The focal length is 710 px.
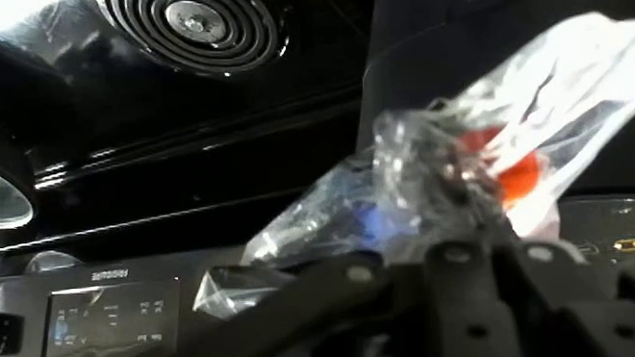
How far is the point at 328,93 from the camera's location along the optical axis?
72.7 cm

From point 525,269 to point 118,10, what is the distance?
1.932 feet

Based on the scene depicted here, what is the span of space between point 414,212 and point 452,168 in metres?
0.013

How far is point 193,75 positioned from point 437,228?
60.6 centimetres

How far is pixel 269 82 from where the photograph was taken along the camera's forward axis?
0.717 m

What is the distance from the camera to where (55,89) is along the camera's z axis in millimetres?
795

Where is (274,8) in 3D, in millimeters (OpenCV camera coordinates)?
(-37, -148, 612)

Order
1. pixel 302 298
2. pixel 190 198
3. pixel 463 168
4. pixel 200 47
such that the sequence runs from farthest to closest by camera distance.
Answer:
1. pixel 190 198
2. pixel 200 47
3. pixel 463 168
4. pixel 302 298

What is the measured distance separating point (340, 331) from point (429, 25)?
34.6 centimetres

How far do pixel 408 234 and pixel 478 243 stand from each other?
0.019 metres

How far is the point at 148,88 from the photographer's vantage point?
761 mm

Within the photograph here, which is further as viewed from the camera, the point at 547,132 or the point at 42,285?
the point at 42,285

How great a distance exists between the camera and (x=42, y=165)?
978 millimetres

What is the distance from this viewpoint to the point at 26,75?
0.775 m

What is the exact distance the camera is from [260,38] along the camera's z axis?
0.651 meters

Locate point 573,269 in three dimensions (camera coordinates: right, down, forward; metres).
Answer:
(0.045, 0.016, 0.123)

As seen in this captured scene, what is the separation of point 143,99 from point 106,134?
0.383 feet

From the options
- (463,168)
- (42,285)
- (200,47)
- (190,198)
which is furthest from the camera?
(42,285)

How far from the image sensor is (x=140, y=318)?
2.755 feet

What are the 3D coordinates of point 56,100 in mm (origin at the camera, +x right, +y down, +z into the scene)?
(-299, -90, 817)

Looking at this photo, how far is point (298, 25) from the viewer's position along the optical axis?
631mm

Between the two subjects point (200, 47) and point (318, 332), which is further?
point (200, 47)
